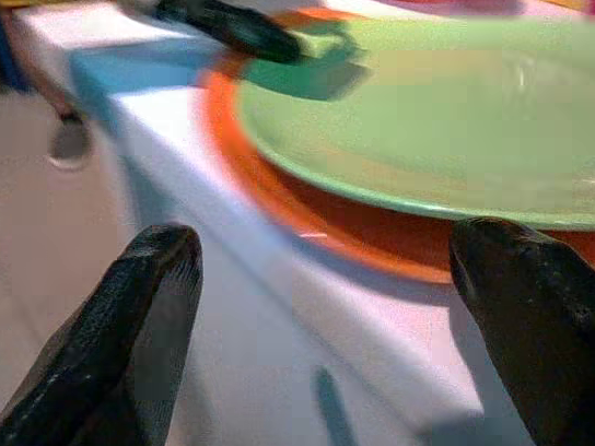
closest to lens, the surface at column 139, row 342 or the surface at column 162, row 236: surface at column 139, row 342
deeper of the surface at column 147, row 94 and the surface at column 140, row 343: surface at column 147, row 94
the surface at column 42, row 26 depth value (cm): 27.9
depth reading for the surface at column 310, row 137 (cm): 19.6
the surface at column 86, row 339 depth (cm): 6.1
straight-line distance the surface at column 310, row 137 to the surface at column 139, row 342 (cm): 14.6
